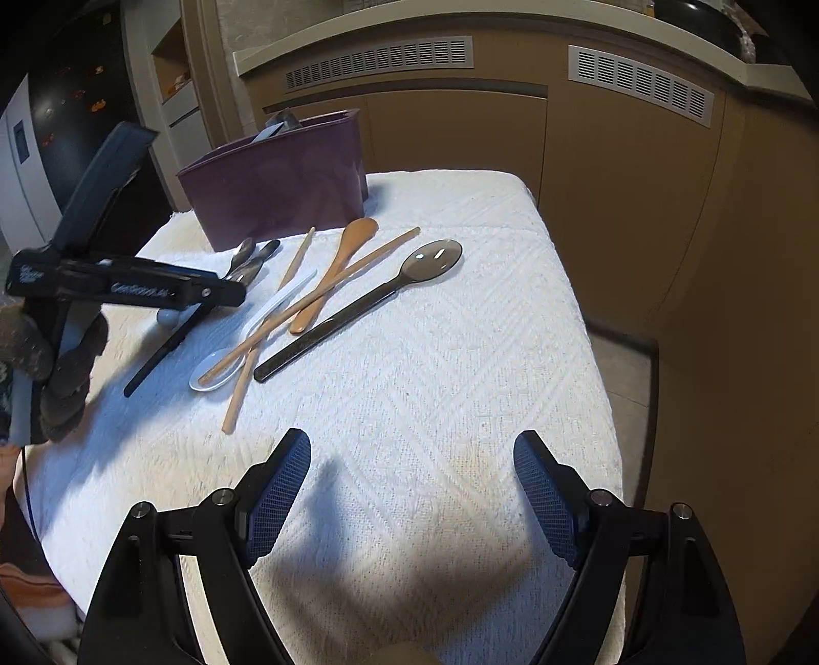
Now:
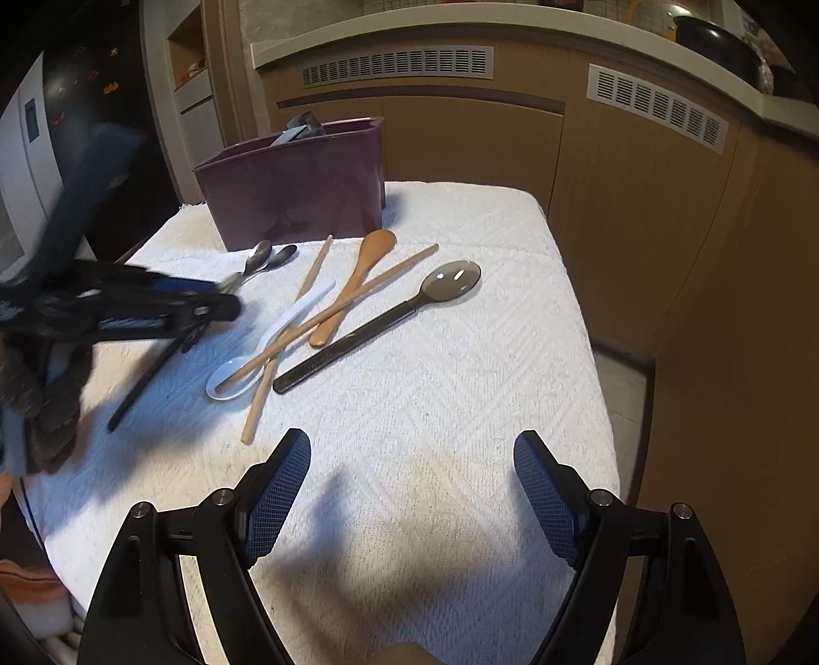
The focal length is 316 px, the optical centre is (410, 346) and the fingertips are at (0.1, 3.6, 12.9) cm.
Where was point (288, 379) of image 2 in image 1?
[268, 367]
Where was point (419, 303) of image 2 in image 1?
[399, 284]
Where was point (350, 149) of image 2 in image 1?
[325, 141]
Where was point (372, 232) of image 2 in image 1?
[353, 221]
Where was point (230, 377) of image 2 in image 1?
[213, 368]
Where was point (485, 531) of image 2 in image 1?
[470, 516]
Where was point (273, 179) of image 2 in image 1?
[254, 177]
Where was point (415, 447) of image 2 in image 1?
[395, 428]
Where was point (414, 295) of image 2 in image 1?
[393, 277]
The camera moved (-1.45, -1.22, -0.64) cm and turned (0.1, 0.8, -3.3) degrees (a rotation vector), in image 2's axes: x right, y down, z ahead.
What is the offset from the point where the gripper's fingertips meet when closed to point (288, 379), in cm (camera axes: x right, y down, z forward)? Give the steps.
Same point in image 1: (268, 367)
Lens distortion: too large to triangulate
Depth by eye ≈ 18.3 cm
Right of the camera ≈ -7.5 cm
Down from the camera ≈ 2.0 cm
Offset = (right, down, depth) − fingertips = (-7.5, 2.0, 18.3) − (0.1, 3.6, 12.9) = (-7.6, -1.6, 5.4) cm
Would the fingertips close on that exact spot? no
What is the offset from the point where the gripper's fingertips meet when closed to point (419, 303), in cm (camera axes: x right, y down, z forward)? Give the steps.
Same point in image 1: (399, 284)
Lens distortion: small
With the camera's turn undone = (399, 284) rotated by (-0.1, -0.8, 3.3) degrees = (398, 284)
Shift in x = 398 − 419 = -21 px
Pixels from centre = 398 − 410 = -12 px
Depth = (focal length × move right − pixels from centre × move ahead) / shift = (316 × (-1.45) − (-12) × (-0.64)) / (-21) = (-458.2 − 7.68) / (-21) = -465.88 / (-21) = 22.2 cm
Right of the camera = (x − centre x) × depth / focal length = (419 − 410) × 22.2 / 316 = 0.6 cm
Down from the camera = (y − centre y) × depth / focal length = (303 − 346) × 22.2 / 316 = -3.0 cm
Offset = (right, down, depth) − fingertips = (0.6, -3.0, 22.2) − (0.1, 3.6, 12.9) = (0.5, -6.6, 9.3) cm
Would the fingertips close on that exact spot? no
